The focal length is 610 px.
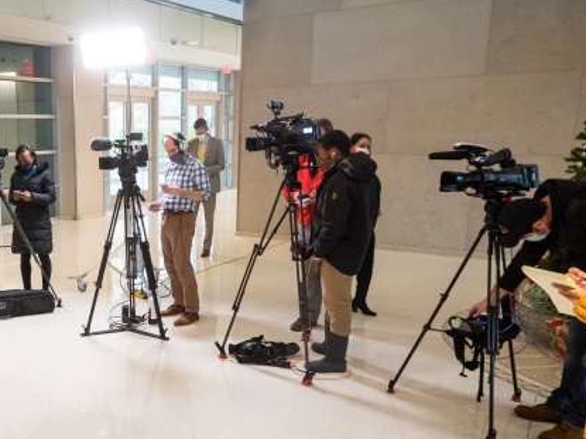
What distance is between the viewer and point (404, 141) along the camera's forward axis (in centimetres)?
811

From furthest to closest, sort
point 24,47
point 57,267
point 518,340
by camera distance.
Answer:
point 24,47
point 57,267
point 518,340

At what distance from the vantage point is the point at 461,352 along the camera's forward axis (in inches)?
140

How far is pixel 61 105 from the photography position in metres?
10.00

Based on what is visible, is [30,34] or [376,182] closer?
[376,182]

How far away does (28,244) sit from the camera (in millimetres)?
5033

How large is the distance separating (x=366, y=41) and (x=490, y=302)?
5.70 m

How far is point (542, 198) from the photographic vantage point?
119 inches

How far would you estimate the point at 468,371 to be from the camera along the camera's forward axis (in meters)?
4.20

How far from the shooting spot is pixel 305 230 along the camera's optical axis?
14.1 feet

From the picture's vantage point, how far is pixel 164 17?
9522 millimetres

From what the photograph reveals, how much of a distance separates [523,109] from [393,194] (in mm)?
1769

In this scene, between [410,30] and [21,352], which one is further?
[410,30]

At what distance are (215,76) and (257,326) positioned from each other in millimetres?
10591

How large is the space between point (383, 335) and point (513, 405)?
1.38 m

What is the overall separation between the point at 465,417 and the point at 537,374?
100cm

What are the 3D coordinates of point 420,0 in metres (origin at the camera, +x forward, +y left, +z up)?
(7.99, -1.52, 2.65)

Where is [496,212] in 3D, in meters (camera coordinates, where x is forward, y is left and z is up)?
(3.26, -1.03, 0.02)

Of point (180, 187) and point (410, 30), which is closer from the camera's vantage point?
point (180, 187)

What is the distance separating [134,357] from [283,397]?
3.80 ft

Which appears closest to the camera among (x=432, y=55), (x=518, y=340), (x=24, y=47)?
(x=518, y=340)

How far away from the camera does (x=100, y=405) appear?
3307mm

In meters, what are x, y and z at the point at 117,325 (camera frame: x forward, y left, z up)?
(4.73, 1.42, -0.86)
